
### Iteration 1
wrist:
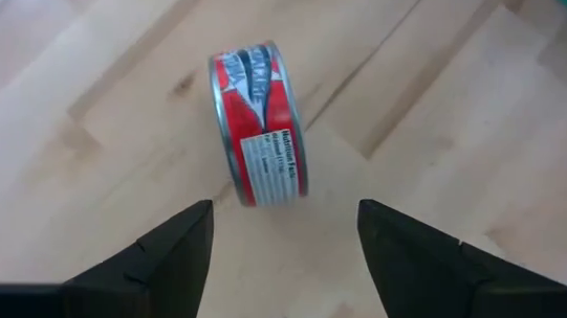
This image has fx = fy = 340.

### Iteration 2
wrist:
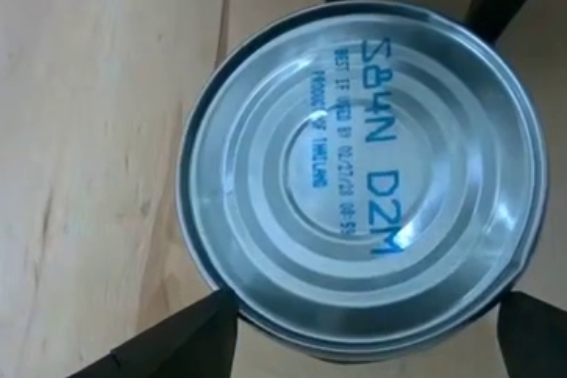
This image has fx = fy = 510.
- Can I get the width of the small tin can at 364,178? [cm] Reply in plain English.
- Measured across, the small tin can at 364,178 comes to 7.2 cm.
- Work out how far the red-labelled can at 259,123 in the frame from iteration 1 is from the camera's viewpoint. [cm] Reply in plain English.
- Judging by eye, the red-labelled can at 259,123 in the frame from iteration 1 is 14.4 cm from the camera.
